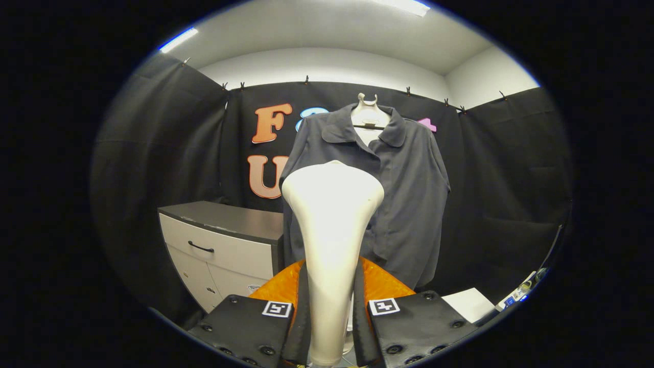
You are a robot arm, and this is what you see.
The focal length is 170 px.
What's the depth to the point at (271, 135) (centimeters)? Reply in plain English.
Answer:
Looks like 109 cm.
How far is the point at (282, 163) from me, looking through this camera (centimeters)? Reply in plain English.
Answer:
110 cm from the camera.
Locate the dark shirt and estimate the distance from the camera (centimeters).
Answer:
(388, 189), 43 cm
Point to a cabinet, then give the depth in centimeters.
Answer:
(225, 245), 42 cm
